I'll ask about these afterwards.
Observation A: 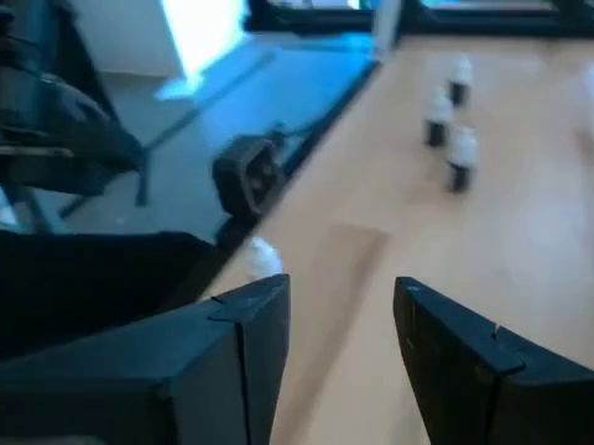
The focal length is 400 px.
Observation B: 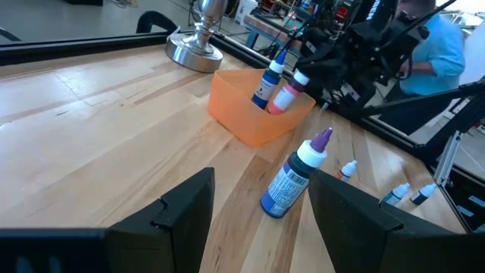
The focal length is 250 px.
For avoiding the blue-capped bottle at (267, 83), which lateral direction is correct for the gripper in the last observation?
Left
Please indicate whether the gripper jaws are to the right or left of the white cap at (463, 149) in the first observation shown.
Left
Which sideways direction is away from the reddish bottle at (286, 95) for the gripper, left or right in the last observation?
Left
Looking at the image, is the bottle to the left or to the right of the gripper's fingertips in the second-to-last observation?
Right
